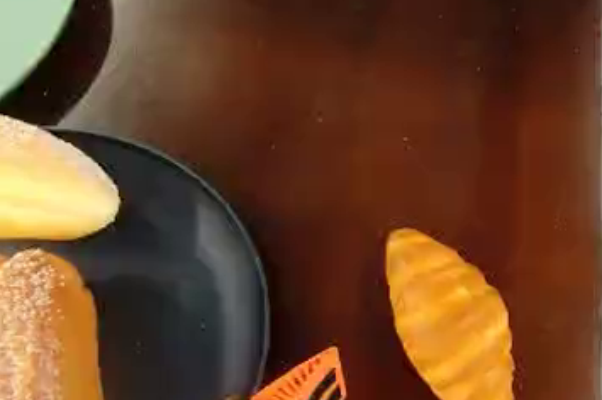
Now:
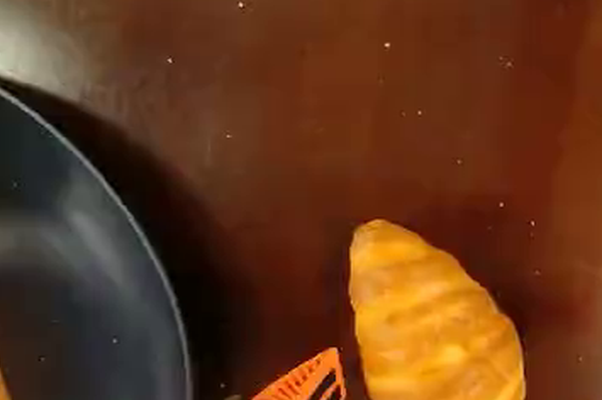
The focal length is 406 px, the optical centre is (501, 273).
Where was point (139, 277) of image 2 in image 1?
[234, 274]
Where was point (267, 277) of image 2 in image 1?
[321, 277]
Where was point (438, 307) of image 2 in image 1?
[446, 268]
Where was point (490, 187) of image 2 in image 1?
[472, 215]
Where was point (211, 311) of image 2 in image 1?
[278, 303]
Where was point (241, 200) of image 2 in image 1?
[309, 227]
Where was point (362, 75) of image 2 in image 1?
[389, 155]
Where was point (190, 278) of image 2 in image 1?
[266, 280]
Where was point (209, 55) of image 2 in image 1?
[297, 146]
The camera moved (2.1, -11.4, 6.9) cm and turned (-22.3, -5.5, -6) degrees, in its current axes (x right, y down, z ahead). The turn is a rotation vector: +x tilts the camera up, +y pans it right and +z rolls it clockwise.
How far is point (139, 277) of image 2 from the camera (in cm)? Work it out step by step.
Same point in image 1: (234, 274)
Lens distortion: small
Corrected for the turn = (234, 274) rotated by (22.3, 5.5, 6) degrees = (276, 85)
Disparity in y = 85 − 277 = -192 px
Pixels from centre = 85 − 273 = -188 px
Depth = (focal length × move down − pixels from centre × move ahead) ÷ disparity = (406 × (-11.4) − (-188) × 6.9) ÷ (-192) = (-4628.4 − (-1297.2)) ÷ (-192) = -3331.2 ÷ (-192) = 17.3 cm
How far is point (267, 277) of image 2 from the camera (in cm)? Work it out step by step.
Same point in image 1: (321, 277)
Lens distortion: small
Corrected for the turn = (321, 277) rotated by (22.3, 5.5, 6) degrees = (363, 96)
Disparity in y = 96 − 277 = -181 px
Pixels from centre = 96 − 273 = -177 px
Depth = (focal length × move down − pixels from centre × move ahead) ÷ disparity = (406 × (-11.4) − (-177) × 6.9) ÷ (-181) = (-4628.4 − (-1221.3)) ÷ (-181) = -3407.1 ÷ (-181) = 18.8 cm
